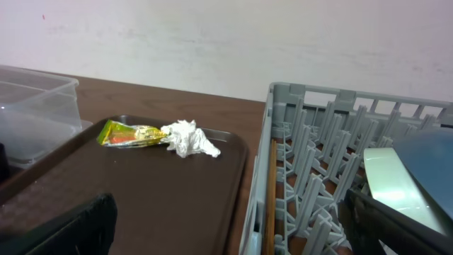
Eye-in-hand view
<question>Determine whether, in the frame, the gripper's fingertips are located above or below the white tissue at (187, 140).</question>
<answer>below</answer>
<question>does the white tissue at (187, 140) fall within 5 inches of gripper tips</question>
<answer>no</answer>
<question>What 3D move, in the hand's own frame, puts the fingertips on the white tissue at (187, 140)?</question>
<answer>left 2.5 inches; down 4.3 inches; forward 10.6 inches</answer>
